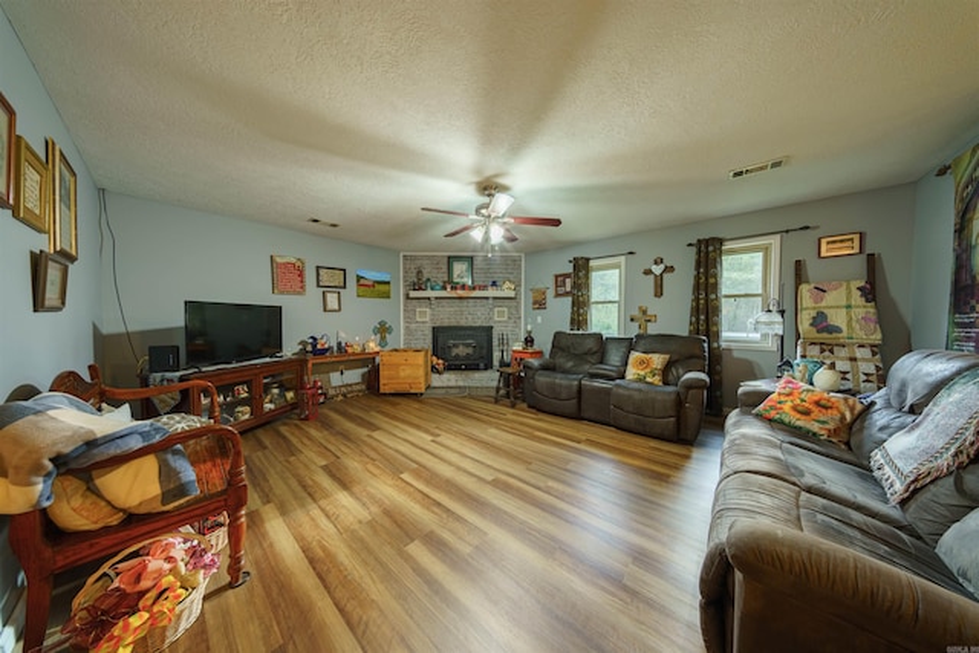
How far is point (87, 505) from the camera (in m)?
1.037
